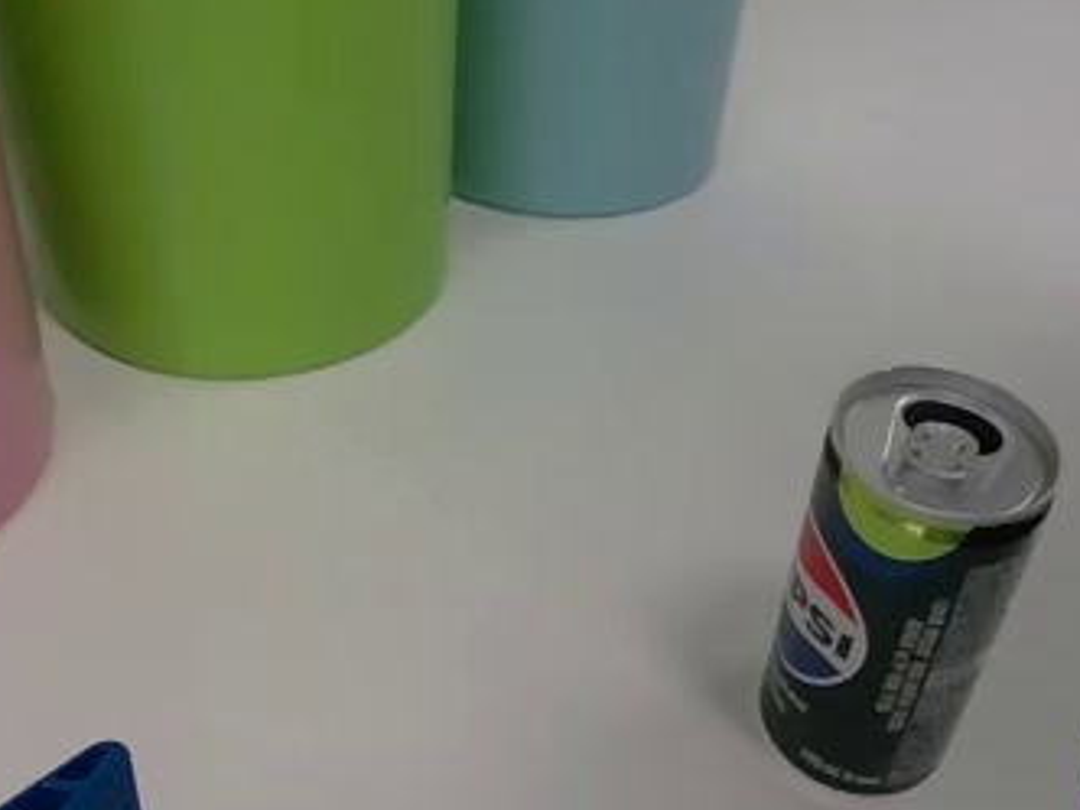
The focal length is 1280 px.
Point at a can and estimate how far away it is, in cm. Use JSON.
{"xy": [922, 518], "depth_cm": 27.2}
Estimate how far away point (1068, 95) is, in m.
0.681
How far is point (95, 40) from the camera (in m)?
0.360
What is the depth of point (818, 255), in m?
0.534
